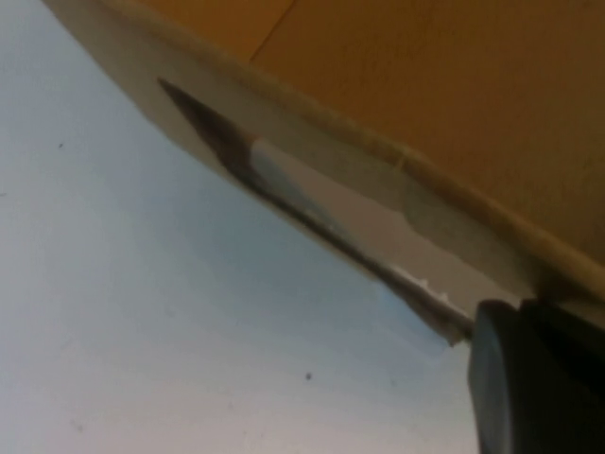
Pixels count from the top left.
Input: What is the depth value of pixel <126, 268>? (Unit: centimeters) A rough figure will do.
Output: Close to 37 cm.
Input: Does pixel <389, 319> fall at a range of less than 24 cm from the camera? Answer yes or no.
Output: no
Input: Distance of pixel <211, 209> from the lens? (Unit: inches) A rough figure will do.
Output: The camera is 15 in from pixel <211, 209>.
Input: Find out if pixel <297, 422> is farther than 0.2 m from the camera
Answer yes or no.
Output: yes
